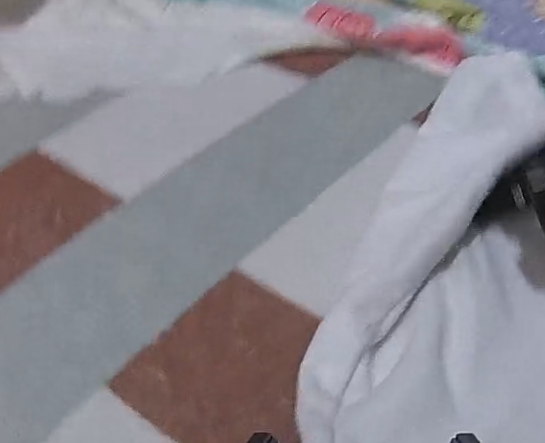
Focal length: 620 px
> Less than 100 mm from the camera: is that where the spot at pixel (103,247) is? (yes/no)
No
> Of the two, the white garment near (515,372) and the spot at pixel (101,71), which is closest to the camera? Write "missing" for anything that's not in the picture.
The white garment near (515,372)
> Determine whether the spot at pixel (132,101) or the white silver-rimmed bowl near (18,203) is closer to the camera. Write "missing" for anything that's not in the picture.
missing
